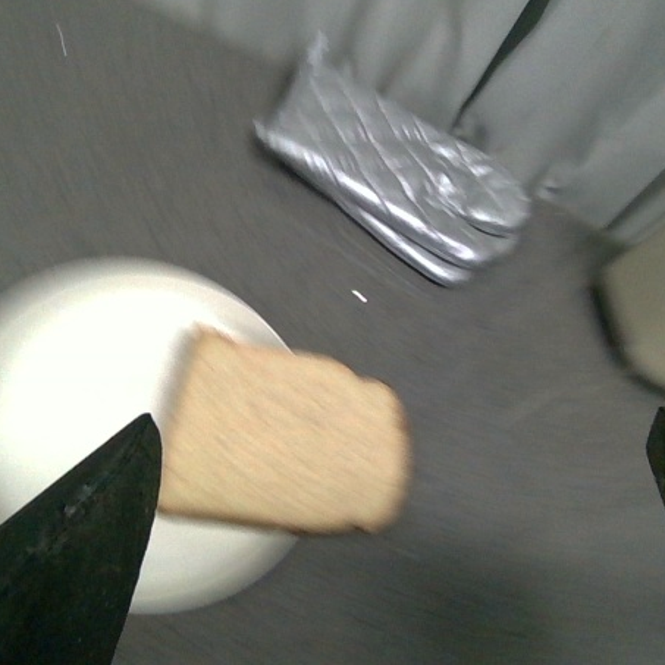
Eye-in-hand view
(1) Determine the physical width of the bread seen at (284, 438).
Solution: 14 cm
(2) Could you estimate how far the bread seen at (284, 438) is from the camera?
Solution: 32 cm
